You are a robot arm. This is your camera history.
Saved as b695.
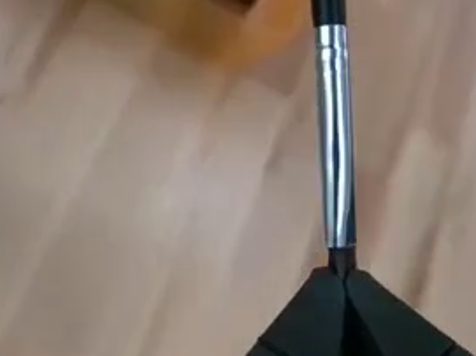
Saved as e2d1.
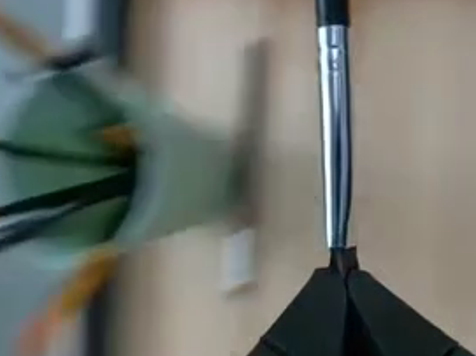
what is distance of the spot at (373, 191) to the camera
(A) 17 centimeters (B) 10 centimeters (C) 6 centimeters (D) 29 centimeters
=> (D)
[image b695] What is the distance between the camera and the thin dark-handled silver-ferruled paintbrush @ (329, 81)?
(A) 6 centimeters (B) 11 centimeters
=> (B)
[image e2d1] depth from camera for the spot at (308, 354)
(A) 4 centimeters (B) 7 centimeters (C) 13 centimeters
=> (B)
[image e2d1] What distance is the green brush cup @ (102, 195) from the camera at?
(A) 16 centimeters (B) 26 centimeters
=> (B)
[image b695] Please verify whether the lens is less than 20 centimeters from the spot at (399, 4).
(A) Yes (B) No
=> (B)
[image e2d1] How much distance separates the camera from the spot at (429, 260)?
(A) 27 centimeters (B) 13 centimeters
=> (A)
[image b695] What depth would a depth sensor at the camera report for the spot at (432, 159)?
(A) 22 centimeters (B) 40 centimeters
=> (B)
